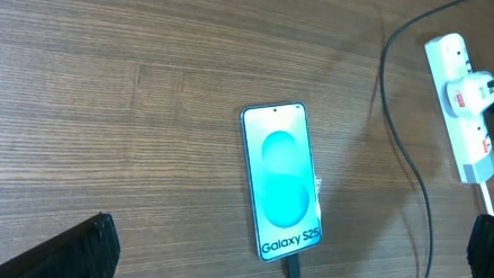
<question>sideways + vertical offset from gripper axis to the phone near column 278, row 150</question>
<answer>Left 0.7 in, down 5.0 in.</answer>
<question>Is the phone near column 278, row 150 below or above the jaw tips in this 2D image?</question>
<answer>Above.</answer>
